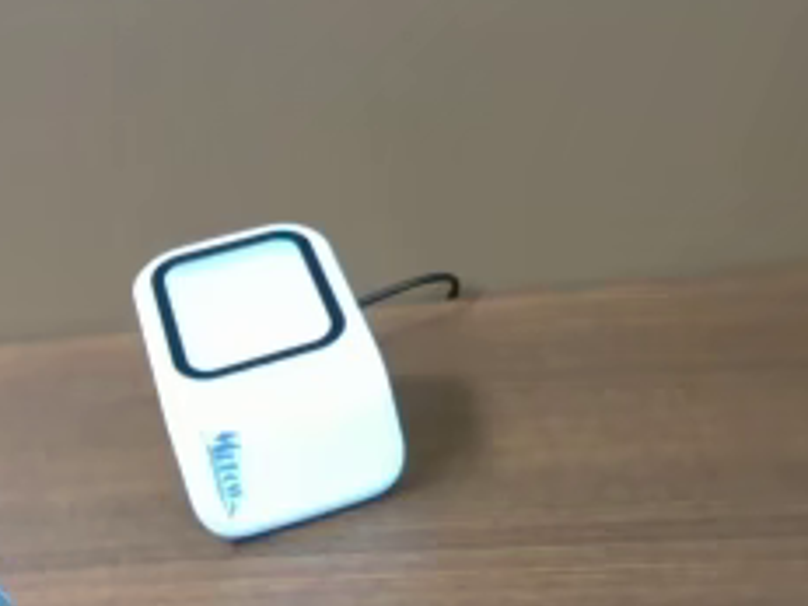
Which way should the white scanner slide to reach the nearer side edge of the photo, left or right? left
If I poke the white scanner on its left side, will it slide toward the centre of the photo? yes
